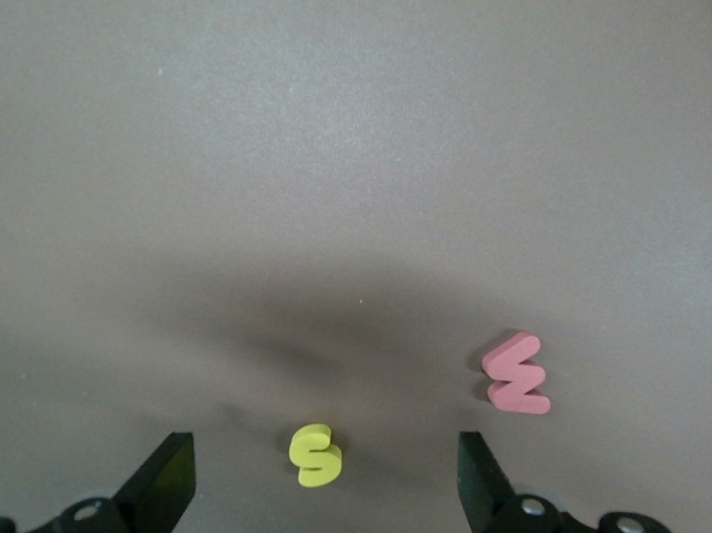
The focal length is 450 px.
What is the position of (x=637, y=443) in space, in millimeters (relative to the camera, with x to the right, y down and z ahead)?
(127, 80, 200)

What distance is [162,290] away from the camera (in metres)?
0.182

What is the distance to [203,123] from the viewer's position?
0.173m

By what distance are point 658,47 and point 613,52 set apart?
0.059 feet

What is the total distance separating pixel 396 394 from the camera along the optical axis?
0.192 metres

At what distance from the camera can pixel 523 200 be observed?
0.183m

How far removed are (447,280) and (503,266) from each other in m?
0.024

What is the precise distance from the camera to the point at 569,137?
0.180 metres

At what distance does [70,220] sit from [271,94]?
9.4 centimetres

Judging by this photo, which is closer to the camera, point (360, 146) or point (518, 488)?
point (360, 146)

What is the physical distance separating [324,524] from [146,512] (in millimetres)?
107

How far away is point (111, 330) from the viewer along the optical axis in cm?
18.3

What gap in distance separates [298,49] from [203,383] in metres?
0.140

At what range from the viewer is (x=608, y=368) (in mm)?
195

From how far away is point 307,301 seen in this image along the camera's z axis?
0.185 m

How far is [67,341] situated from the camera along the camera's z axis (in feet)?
0.600

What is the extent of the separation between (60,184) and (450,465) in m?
0.200

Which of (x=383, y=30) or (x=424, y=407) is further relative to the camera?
(x=424, y=407)

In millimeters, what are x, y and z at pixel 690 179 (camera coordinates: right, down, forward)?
(139, -36, 185)

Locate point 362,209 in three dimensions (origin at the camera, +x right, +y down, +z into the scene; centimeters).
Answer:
(0.3, -2.3, 18.1)
